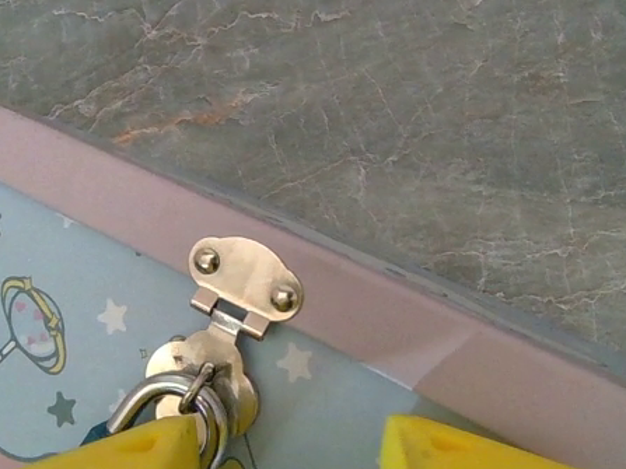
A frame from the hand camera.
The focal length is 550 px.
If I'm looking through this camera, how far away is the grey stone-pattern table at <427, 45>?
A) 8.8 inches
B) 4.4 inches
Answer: A)
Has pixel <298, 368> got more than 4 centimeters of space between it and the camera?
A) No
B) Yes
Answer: B)
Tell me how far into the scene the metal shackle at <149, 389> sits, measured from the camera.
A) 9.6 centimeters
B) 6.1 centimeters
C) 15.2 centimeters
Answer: A)
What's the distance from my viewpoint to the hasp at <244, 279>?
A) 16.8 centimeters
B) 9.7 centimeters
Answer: B)
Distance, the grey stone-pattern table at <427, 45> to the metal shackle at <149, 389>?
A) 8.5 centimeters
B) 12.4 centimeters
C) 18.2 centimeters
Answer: C)
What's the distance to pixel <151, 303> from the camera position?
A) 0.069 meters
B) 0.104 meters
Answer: B)
